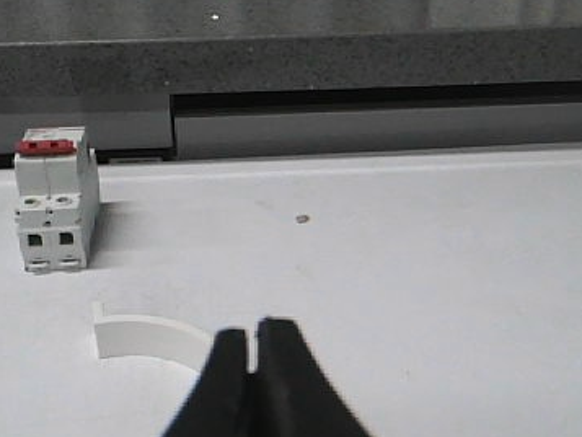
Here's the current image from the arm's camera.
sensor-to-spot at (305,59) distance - 0.543 m
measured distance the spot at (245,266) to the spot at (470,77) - 0.217 m
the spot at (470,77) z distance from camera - 0.561 m
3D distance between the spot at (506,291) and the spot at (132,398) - 0.209 m
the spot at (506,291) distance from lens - 0.450 m
